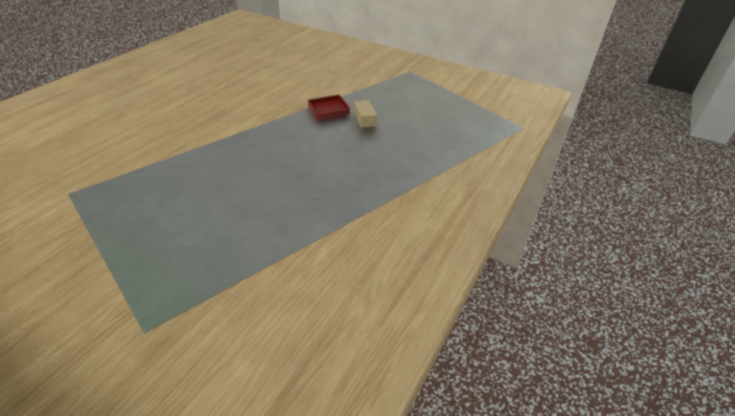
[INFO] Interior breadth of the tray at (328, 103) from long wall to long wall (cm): 5.4
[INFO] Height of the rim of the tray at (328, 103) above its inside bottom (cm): 1.0
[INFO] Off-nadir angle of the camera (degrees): 49
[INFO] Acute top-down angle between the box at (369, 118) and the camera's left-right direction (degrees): 76
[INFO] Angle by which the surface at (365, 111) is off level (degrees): 1
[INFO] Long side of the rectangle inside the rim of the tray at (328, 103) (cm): 6.0
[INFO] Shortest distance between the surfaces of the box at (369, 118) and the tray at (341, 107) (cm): 0.8
